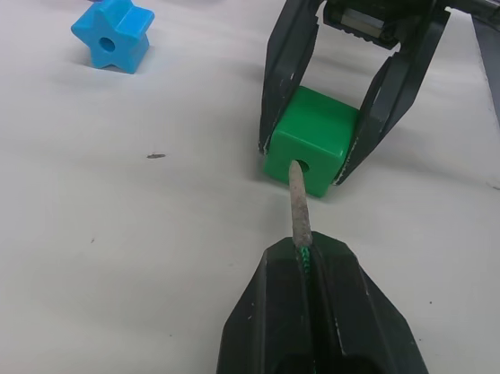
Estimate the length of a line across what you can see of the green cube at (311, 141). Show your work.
Physical size ≈ 2.7 cm
Edges: (275, 126), (345, 156)
Size in pixels = sqrt((345 - 275)^2 + (156 - 126)^2) = 76 px
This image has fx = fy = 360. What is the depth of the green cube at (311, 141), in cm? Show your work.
Depth = focal length * physical size / size in pixels = 360 * 2.7 / 76 = 12.8 cm
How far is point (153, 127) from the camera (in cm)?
16.2
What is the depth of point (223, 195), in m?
0.14
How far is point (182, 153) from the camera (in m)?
0.15
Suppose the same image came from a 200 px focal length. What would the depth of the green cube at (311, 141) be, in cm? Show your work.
Depth = focal length * physical size / size in pixels = 200 * 2.7 / 76 = 7.1 cm
